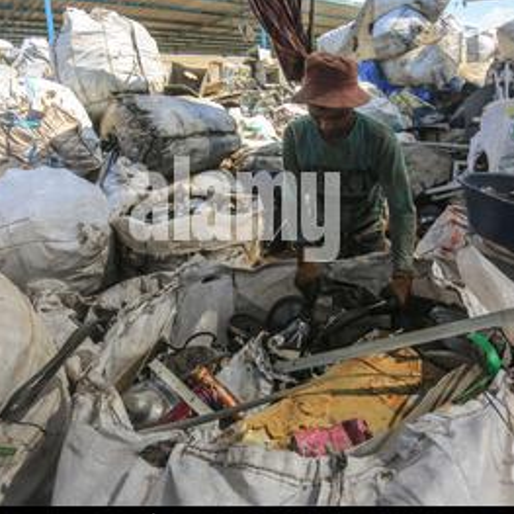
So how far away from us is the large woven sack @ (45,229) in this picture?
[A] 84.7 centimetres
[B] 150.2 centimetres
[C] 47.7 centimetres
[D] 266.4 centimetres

D

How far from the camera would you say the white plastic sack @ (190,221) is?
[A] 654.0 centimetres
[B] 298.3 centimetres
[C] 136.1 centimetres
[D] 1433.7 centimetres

B

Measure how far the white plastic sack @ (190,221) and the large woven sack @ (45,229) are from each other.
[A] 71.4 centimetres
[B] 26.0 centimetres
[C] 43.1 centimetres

A

